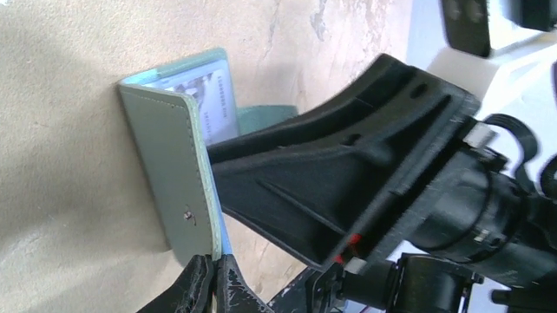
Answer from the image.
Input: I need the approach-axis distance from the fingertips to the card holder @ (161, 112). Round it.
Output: Approximately 0.04 m.
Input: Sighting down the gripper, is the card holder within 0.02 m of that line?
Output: nope
